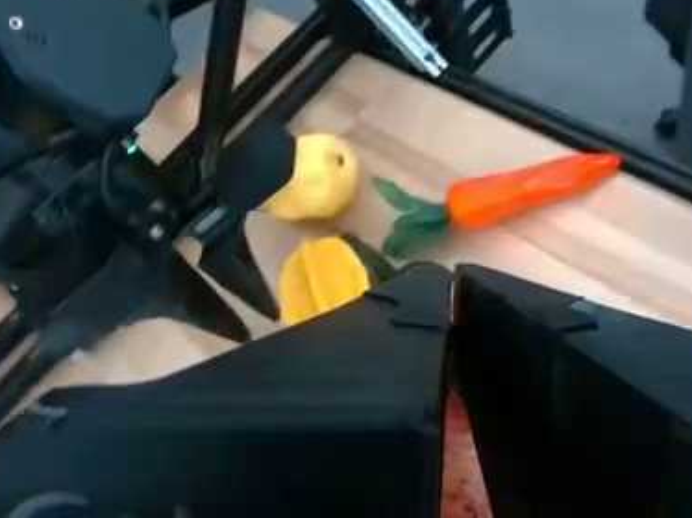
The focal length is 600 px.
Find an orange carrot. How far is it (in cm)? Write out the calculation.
Pixel: (491, 197)
Edge pixels: (449, 209), (616, 170)
Size in the image = sqrt((616 - 449)^2 + (209 - 170)^2) = 171 px
Physical size: about 14.4 cm
Depth = focal length * physical size / size in the image = 600 * 14.4 / 171 = 50.5 cm
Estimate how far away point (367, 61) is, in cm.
66.8
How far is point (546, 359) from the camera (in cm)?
6.5
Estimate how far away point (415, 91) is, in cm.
62.4
